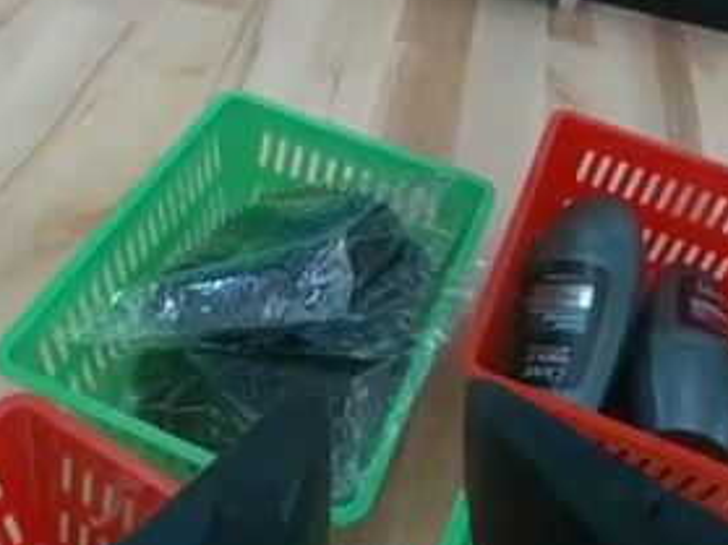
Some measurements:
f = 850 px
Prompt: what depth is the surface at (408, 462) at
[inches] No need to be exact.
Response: 12 in

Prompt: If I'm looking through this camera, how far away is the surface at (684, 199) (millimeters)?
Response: 358 mm

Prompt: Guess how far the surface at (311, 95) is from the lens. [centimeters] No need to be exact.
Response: 43 cm

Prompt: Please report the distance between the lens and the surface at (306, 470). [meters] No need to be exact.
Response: 0.08 m

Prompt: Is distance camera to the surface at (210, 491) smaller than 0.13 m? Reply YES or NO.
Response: YES

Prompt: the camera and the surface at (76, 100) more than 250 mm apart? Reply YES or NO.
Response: YES

